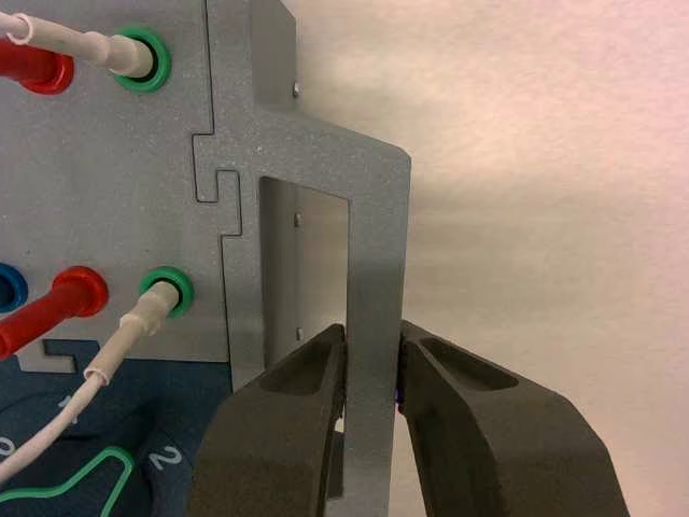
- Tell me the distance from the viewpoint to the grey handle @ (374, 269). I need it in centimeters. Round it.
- Around 10 cm.
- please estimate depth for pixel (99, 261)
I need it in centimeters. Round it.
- About 13 cm.
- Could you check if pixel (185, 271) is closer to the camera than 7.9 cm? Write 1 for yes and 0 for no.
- 0
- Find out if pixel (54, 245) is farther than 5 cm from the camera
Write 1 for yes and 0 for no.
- 1
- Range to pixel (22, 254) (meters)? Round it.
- The depth is 0.13 m.
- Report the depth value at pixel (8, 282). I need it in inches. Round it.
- Depth: 5 in.
